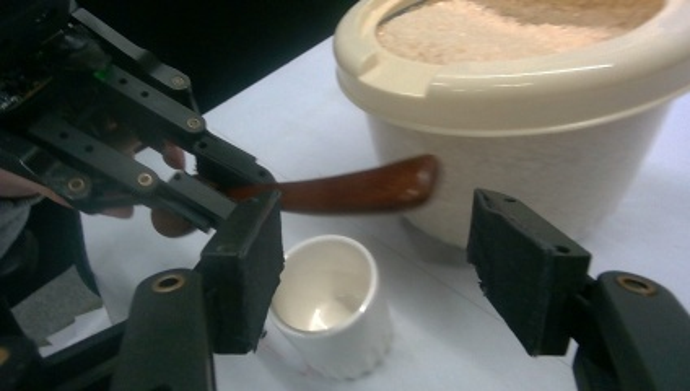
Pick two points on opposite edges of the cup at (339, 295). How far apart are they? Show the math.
Physical span ≈ 7.6 cm
Opposite edges: (317, 370), (355, 242)
Span in the image = √((355 - 317)² + (370 - 242)²) = 134 px
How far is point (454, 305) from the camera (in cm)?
23.5
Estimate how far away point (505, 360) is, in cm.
20.5
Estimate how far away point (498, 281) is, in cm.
8.7
